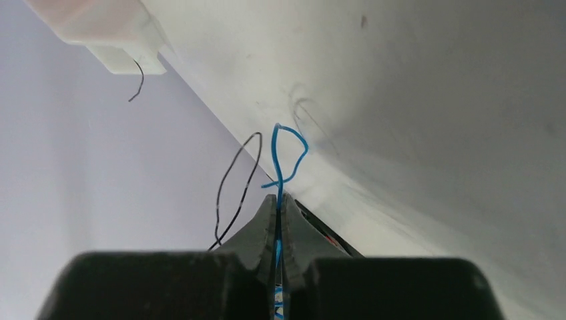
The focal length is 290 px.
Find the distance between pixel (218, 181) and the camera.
80.1 cm.

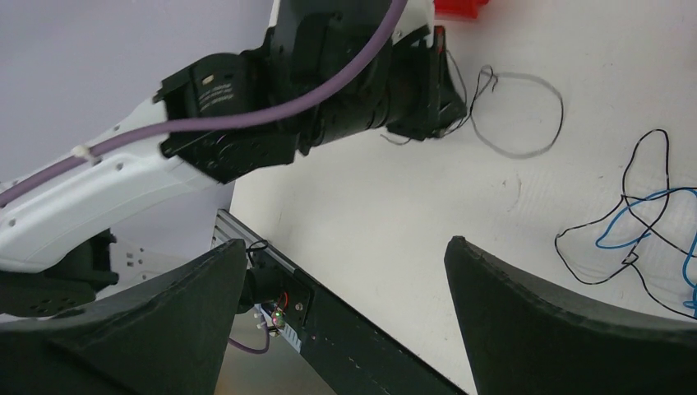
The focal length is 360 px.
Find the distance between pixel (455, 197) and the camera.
41.8 cm.

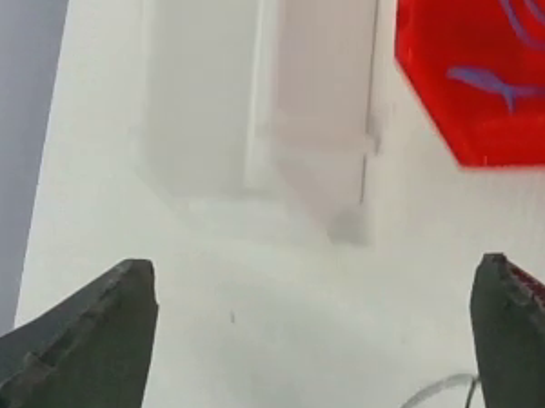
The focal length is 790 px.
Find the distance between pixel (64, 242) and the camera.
63.6 cm.

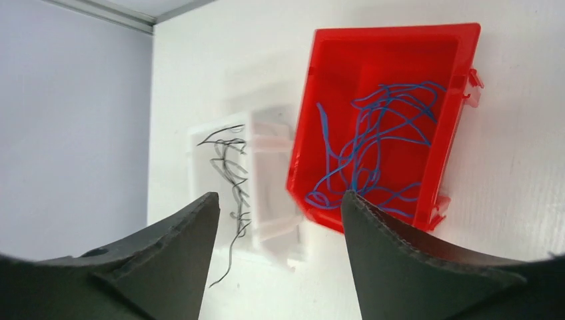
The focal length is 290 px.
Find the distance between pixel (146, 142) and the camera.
63.0 cm.

